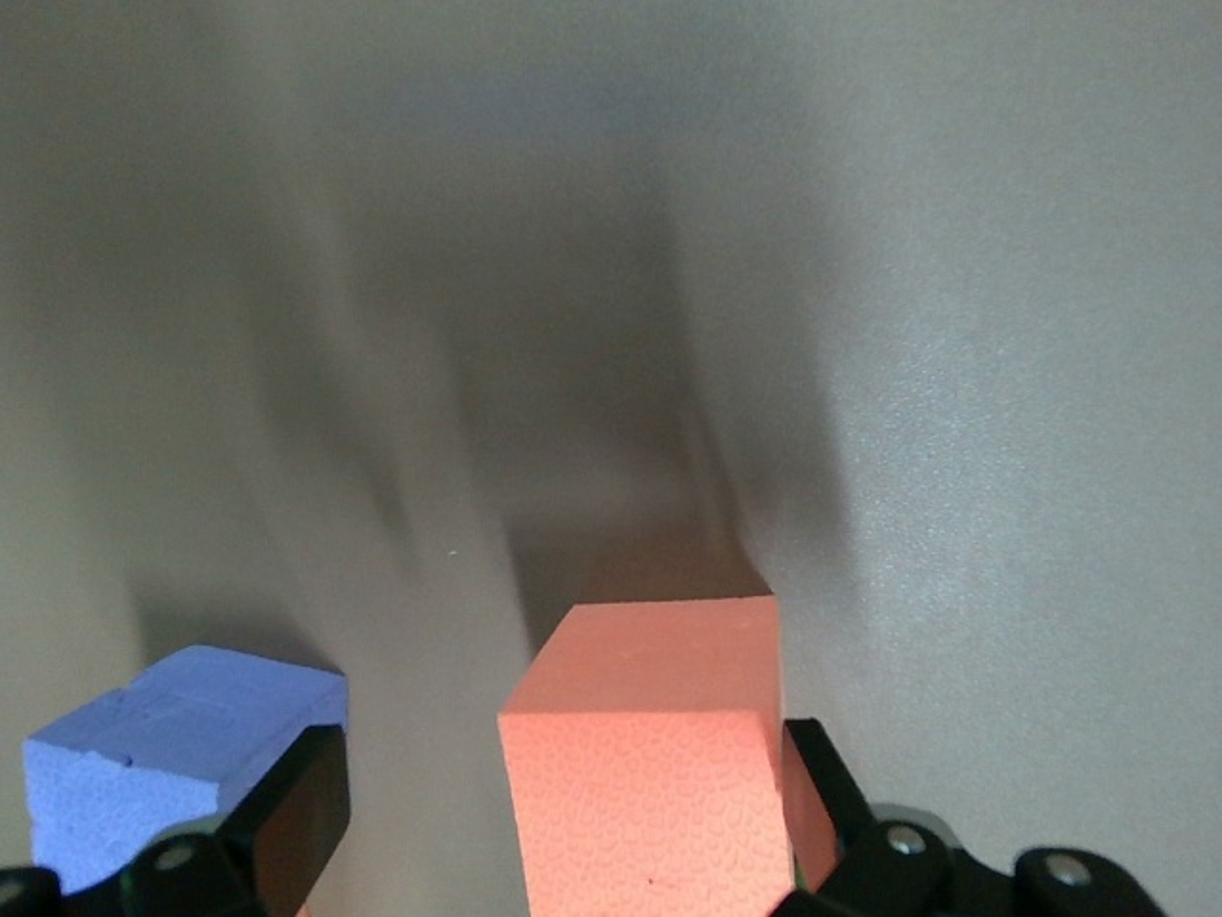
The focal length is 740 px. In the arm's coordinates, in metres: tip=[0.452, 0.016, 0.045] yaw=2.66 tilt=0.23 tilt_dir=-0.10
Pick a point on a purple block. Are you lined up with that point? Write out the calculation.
Purple block: at (167, 749)
Spot straight below the gripper: (566, 730)
Error right in the image ≈ -0.107 m
Error up in the image ≈ -0.018 m
Image right, in the arm's axes = (cos(yaw), sin(yaw)) = (cos(2.66), sin(2.66)) = (-0.886, 0.463)
Image up, in the arm's axes = (-sin(yaw), cos(yaw)) = (-0.463, -0.886)
Move = error right × image right + error up × image up = -0.107 × (-0.886, 0.463) + (-0.018) × (-0.463, -0.886) = (0.103, -0.034) m
Target = tip + move = (0.452, 0.016) + (0.103, -0.034) = (0.555, -0.018) m
Distance to move = √(0.103² + (-0.034)²) = 0.108 m
Lined up (within 0.02 m)? 0.108 ≥ 0.02, so no
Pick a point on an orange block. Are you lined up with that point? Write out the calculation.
Orange block: at (642, 721)
Spot straight below the gripper: (566, 730)
Error right in the image ≈ 0.018 m
Error up in the image ≈ 0.008 m
Image right, in the arm's axes = (cos(yaw), sin(yaw)) = (cos(2.66), sin(2.66)) = (-0.886, 0.463)
Image up, in the arm's axes = (-sin(yaw), cos(yaw)) = (-0.463, -0.886)
Move = error right × image right + error up × image up = 0.018 × (-0.886, 0.463) + 0.008 × (-0.463, -0.886) = (-0.020, 0.001) m
Target = tip + move = (0.452, 0.016) + (-0.020, 0.001) = (0.432, 0.017) m
Distance to move = √((-0.020)² + 0.001²) = 0.02002 m
Lined up (within 0.02 m)? 0.02002 ≥ 0.02, so no
